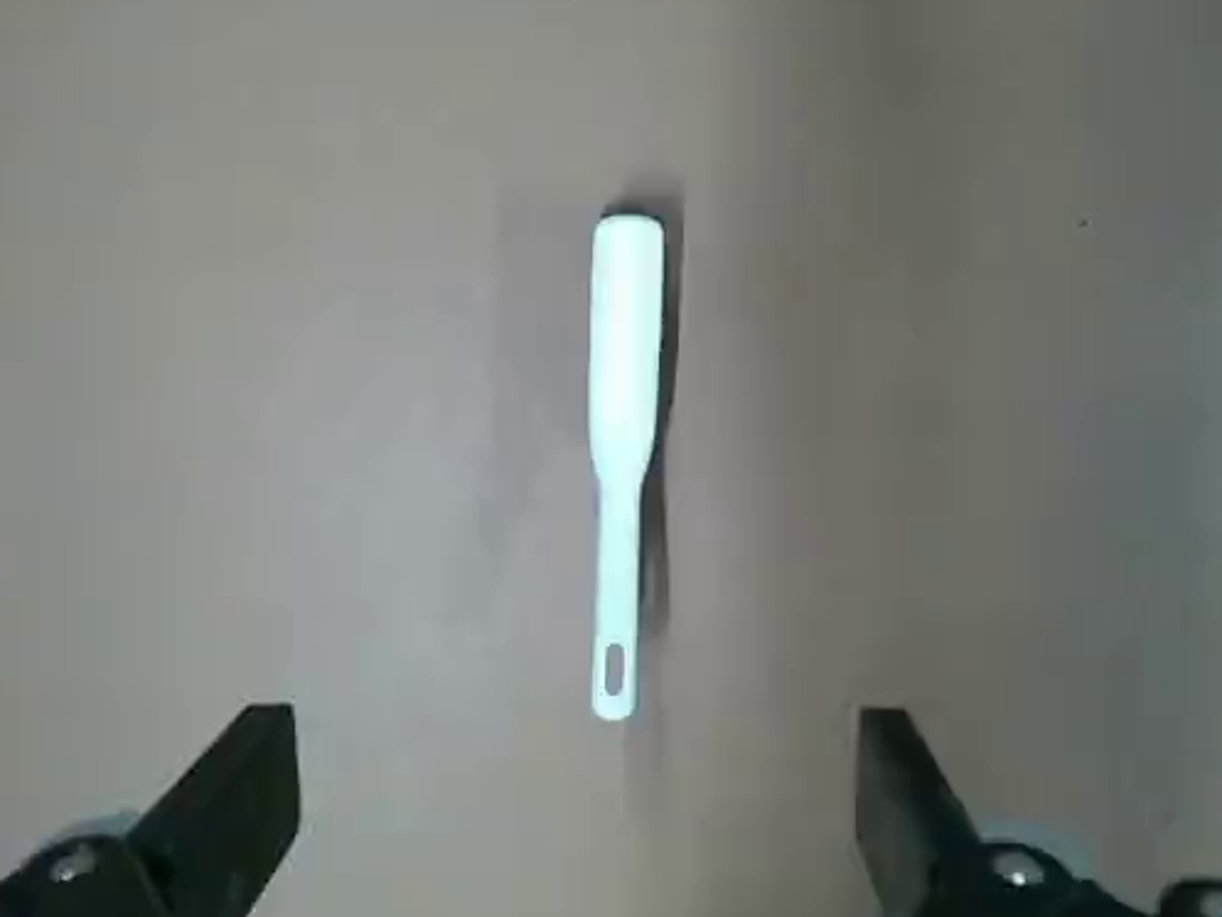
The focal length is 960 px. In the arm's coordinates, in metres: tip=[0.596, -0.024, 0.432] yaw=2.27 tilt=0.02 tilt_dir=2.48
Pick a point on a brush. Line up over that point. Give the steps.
Brush: at (623, 456)
Where the gripper would land: (616, 421)
Gap right in the picture ≈ 0.003 m
Gap up in the picture ≈ -0.020 m
Picture right, in the arm's axes = (cos(yaw), sin(yaw)) = (cos(2.27), sin(2.27)) = (-0.644, 0.765)
Picture up, in the arm's axes = (-sin(yaw), cos(yaw)) = (-0.765, -0.644)
Move = gap right * picture right + gap up * picture up = 0.003 * (-0.644, 0.765) + (-0.020) * (-0.765, -0.644) = (0.013, 0.015) m
Goal = tip + move = (0.596, -0.024) + (0.013, 0.015) = (0.609, -0.009) m
Length of the move = sqrt(0.013^2 + 0.015^2) = 0.01985 m
Already lined up (within 0.02 m)? 0.01985 < 0.02, so yes
